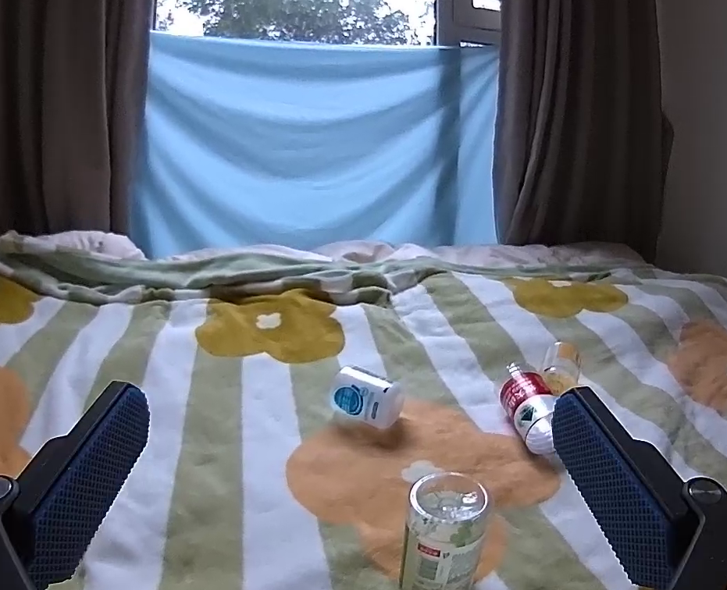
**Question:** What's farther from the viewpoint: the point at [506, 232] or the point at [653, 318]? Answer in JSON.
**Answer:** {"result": "point at [506, 232]"}

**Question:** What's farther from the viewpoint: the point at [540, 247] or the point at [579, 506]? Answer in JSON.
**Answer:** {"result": "point at [540, 247]"}

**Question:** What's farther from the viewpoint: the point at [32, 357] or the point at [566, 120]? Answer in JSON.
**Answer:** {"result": "point at [566, 120]"}

